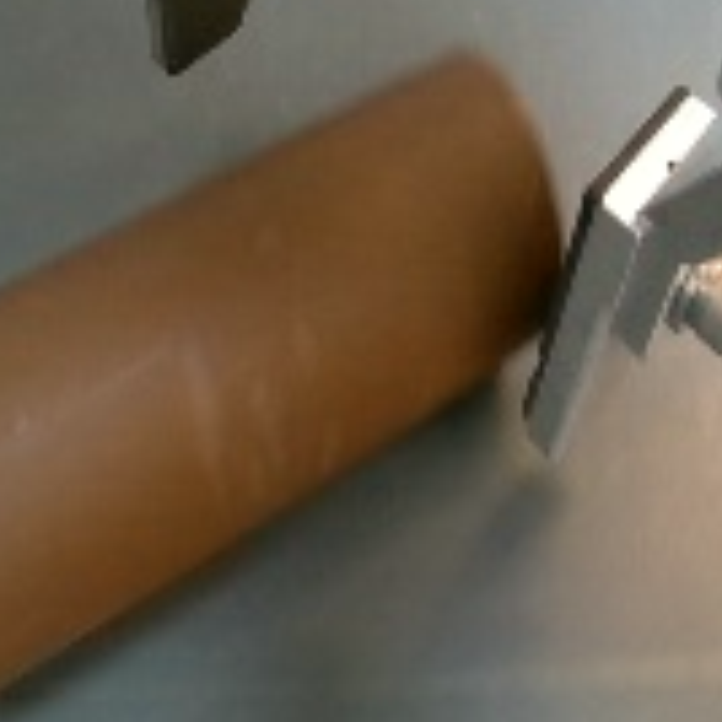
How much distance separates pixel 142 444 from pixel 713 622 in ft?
0.302

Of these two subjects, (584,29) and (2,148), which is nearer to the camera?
(2,148)

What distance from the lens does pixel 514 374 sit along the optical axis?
6.17 inches

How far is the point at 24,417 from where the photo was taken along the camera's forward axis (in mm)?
105

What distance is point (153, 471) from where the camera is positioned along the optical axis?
0.109m

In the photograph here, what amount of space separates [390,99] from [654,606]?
0.074 meters

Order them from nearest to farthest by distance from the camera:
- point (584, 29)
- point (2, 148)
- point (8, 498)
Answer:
point (8, 498), point (2, 148), point (584, 29)

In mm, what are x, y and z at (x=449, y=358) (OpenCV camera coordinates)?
(13, 0, 128)

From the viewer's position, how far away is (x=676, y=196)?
10.5 centimetres

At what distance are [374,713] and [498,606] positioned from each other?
2.4 centimetres

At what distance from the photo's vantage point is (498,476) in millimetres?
147

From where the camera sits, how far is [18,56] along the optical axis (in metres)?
0.189

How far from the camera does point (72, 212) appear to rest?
0.170 m

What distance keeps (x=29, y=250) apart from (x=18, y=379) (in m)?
0.065

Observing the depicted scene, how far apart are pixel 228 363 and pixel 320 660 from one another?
0.041 meters

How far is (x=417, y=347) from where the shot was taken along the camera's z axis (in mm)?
124

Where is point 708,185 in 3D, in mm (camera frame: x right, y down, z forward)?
(41, -15, 102)

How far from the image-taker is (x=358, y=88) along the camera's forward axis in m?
0.188

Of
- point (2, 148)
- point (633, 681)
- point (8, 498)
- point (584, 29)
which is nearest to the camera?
point (8, 498)

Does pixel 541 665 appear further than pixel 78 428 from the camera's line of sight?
Yes

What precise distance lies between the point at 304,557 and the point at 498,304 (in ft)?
0.145

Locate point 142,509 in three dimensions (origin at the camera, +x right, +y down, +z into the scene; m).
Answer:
(-0.029, 0.015, 0.110)
